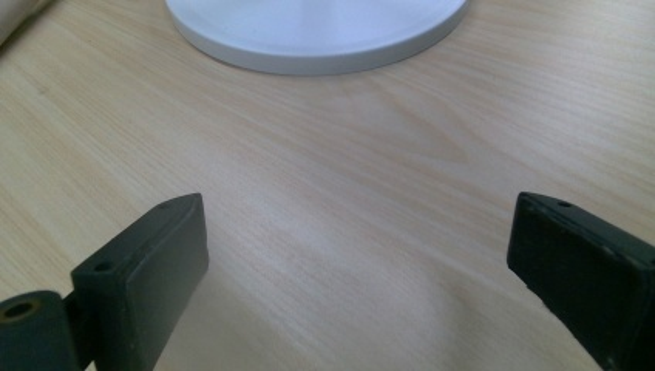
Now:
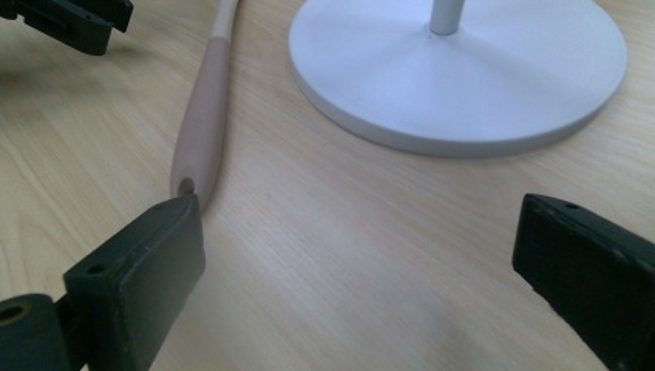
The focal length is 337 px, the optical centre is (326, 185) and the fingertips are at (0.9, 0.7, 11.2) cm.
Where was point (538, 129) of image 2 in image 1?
[387, 42]
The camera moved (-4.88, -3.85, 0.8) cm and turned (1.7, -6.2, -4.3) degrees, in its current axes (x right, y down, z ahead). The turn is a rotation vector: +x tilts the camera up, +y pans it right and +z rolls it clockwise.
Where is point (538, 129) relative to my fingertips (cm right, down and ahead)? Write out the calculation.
Same point in image 1: (387, 42)
Lens distortion: small
Without the rotation = (387, 42) rotated by (-1.7, 6.2, 4.3) degrees = (435, 56)
Shift in x = 435 − 538 = -103 px
Pixels from centre = 435 − 326 = 109 px
Depth = (focal length × move right − pixels from centre × move ahead) ÷ shift = (337 × (-4.88) − 109 × 0.8) ÷ (-103) = (-1644.56 − 87.2) ÷ (-103) = -1731.76 ÷ (-103) = 16.8 cm
Right of the camera = (x − centre x) × depth ÷ focal length = (538 − 326) × 16.8 ÷ 337 = 10.6 cm
Down from the camera = (y − centre y) × depth ÷ focal length = (129 − 185) × 16.8 ÷ 337 = -2.8 cm
Offset = (right, down, depth) − fingertips = (10.6, -2.8, 16.8) − (0.9, 0.7, 11.2) = (9.7, -3.5, 5.6) cm
If I closed now, would that point be between the fingertips? no
